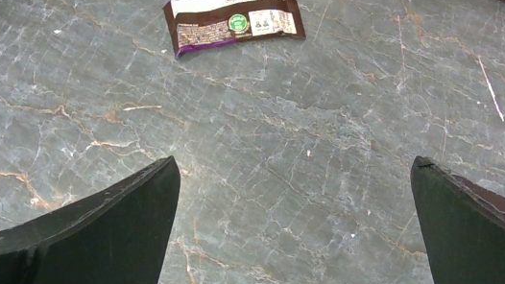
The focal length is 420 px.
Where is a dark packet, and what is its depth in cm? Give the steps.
Pixel: (217, 19)
Edge pixels: (168, 30), (298, 9)
Size in the image = √((298 - 168)² + (30 - 9)²) = 132 px
True size ≈ 12.6 cm
Distance from the camera = focal length × true size / size in the image = 420 × 12.6 / 132 = 40.1 cm
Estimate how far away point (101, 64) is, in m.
0.387
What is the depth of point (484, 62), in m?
0.407
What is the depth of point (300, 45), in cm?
40.3
